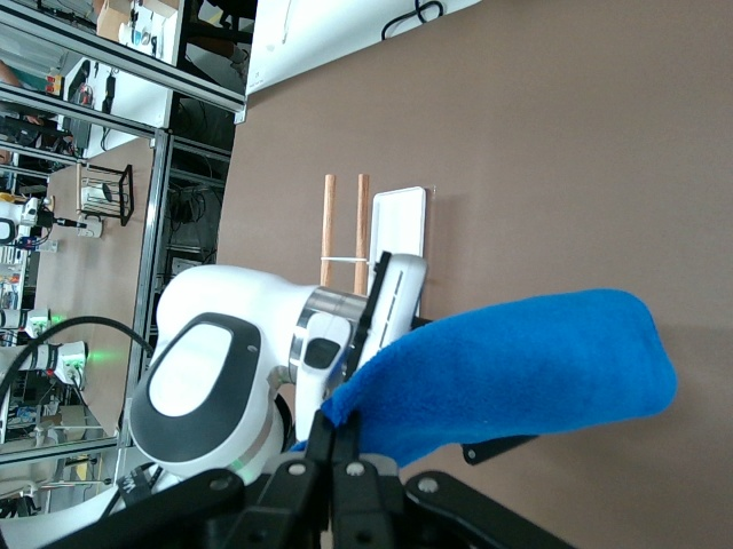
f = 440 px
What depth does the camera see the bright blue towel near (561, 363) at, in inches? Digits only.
7.7
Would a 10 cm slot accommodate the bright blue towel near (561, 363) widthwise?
Yes
